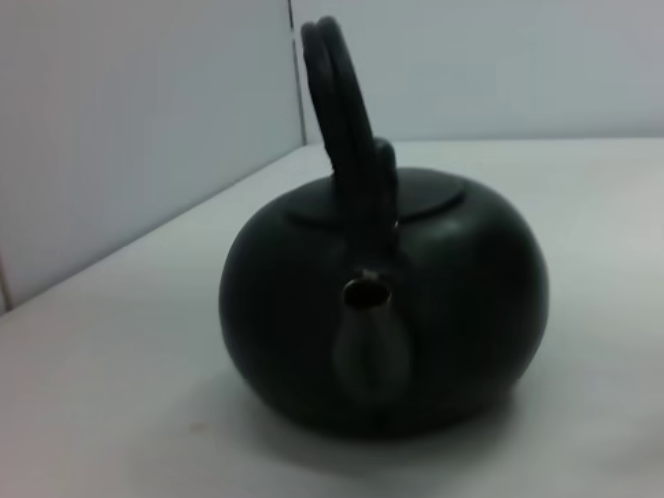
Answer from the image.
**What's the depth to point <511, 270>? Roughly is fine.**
Looks like 0.31 metres.

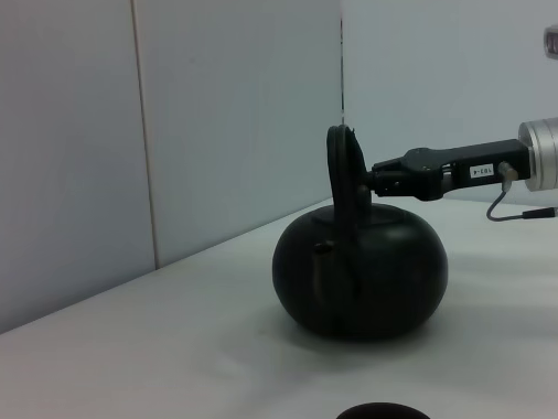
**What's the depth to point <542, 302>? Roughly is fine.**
Looks like 0.56 metres.

